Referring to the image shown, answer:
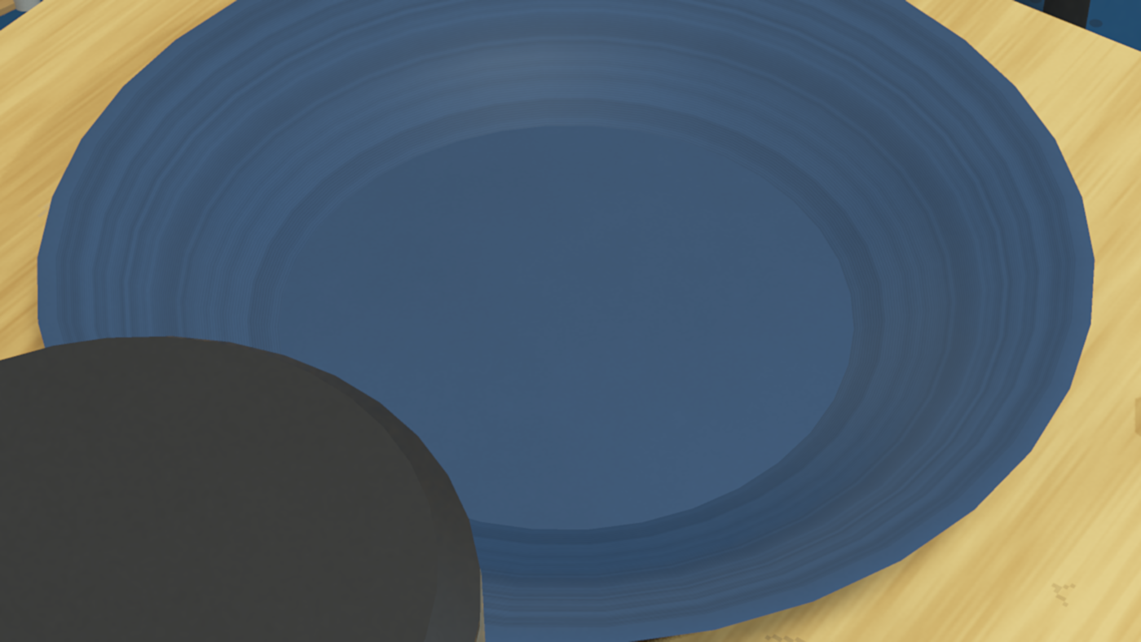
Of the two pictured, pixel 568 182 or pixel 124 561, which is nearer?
pixel 124 561

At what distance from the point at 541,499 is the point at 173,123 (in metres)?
0.100

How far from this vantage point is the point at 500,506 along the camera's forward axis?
0.385 metres

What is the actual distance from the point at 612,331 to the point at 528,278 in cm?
1.9

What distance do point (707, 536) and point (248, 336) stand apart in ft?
0.287

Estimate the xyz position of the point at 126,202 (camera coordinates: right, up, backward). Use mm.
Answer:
(-75, 20, -414)

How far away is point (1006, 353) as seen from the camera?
0.388 m

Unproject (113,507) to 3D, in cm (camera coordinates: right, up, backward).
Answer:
(-4.6, -1.9, -24.5)

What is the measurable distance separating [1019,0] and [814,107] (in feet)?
4.076

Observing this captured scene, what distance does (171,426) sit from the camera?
253 mm

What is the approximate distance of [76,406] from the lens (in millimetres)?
255

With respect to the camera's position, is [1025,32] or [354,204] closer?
[354,204]

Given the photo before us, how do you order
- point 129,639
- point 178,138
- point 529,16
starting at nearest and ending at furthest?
point 129,639
point 178,138
point 529,16

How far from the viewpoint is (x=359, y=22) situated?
45.0cm

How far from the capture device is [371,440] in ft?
0.825

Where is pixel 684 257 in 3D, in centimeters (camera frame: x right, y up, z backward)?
(2.0, 1.1, -42.4)

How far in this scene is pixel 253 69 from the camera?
440 millimetres

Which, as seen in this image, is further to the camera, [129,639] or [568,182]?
[568,182]

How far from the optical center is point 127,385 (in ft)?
0.844

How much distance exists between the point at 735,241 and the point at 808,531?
0.249ft

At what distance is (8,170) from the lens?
449 mm

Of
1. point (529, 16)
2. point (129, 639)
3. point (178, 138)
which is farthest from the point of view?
point (529, 16)

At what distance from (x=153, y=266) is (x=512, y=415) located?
66 mm
